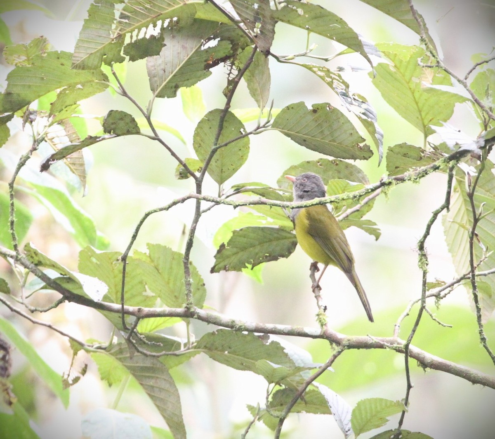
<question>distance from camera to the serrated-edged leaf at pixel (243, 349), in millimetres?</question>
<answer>Roughly 555 mm.</answer>
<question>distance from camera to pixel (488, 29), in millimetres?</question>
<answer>Roughly 640 mm.</answer>
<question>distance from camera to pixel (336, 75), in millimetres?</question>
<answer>Roughly 516 mm.</answer>
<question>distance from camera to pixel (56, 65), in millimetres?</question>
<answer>Roughly 515 mm.</answer>
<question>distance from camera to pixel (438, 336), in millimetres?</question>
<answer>Roughly 781 mm.</answer>
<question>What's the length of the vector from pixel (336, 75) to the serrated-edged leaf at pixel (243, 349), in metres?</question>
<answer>Best guess: 0.214 m.</answer>
